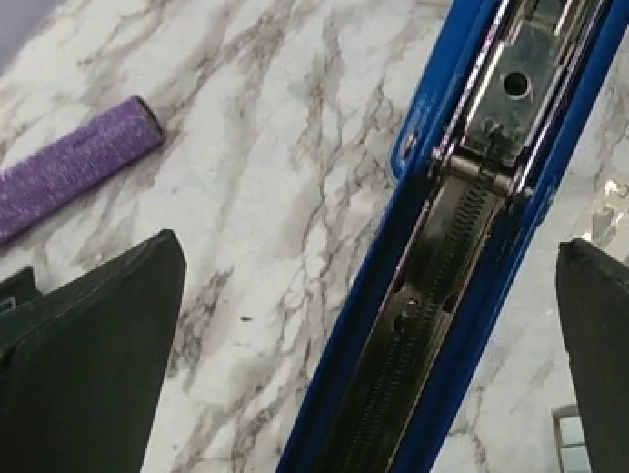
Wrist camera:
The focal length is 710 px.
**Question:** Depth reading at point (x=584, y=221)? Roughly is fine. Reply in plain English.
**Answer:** Maybe 14 inches.

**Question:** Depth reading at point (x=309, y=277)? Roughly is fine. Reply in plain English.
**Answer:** Maybe 16 inches.

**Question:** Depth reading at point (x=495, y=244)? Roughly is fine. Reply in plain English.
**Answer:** Maybe 5 inches.

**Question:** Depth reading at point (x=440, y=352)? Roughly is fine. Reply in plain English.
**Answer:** Maybe 5 inches.

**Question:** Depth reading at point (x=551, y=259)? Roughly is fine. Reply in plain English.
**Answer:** Maybe 14 inches.

